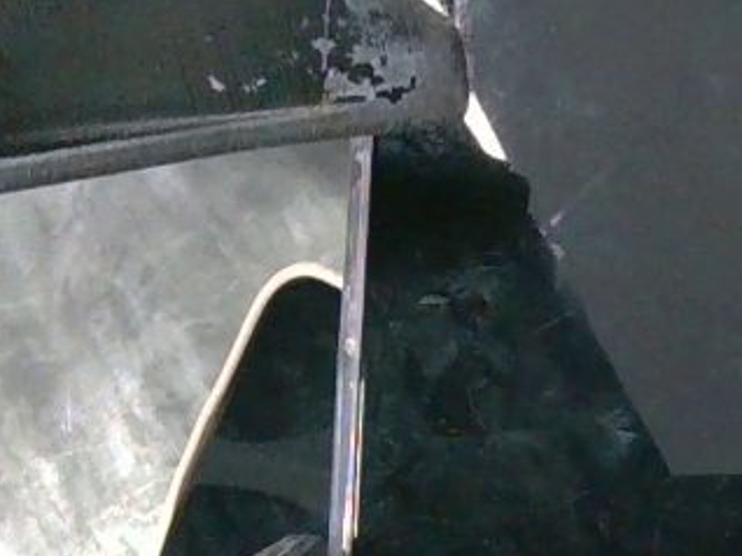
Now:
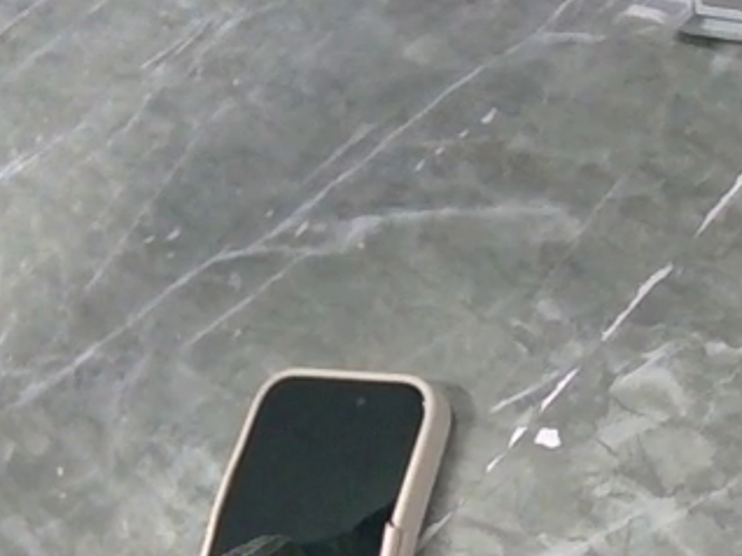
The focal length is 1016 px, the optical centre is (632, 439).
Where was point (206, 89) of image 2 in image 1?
out of view
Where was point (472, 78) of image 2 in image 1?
out of view
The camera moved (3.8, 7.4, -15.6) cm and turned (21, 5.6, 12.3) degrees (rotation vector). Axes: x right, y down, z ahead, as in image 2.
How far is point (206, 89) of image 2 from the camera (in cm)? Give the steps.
In image 1: out of view, so can't triangulate
Depth ≈ 42.9 cm
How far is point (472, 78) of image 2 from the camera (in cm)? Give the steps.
In image 1: out of view, so can't triangulate
Depth ≈ 36.9 cm
